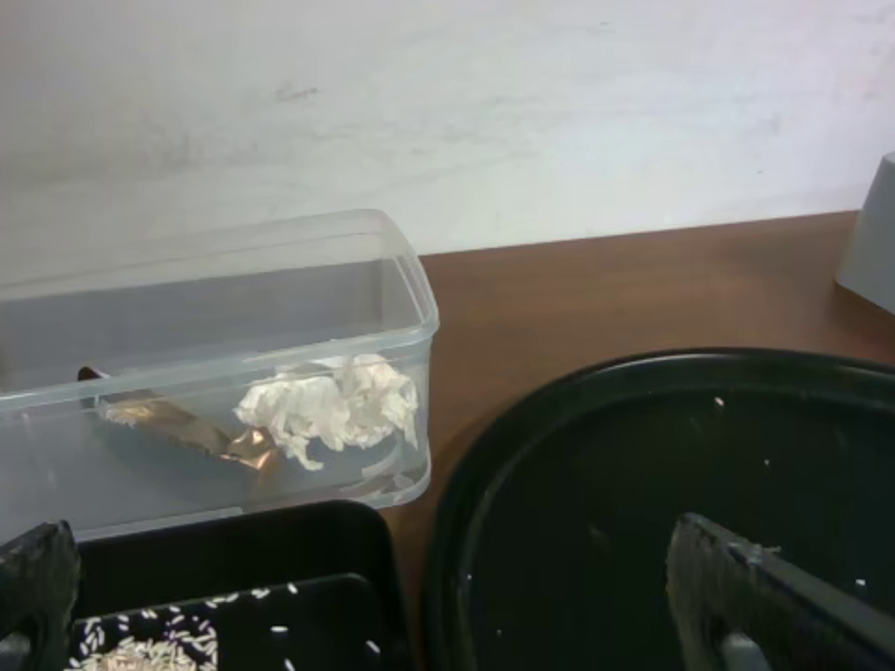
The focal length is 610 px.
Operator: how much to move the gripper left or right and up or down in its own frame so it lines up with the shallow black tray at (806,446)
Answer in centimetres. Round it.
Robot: Shift 24 cm right and 13 cm down.
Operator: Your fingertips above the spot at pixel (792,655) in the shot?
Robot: Yes.
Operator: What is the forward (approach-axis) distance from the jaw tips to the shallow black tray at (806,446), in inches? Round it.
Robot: That'd be 8 in.
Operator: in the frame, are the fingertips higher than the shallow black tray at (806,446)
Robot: No.
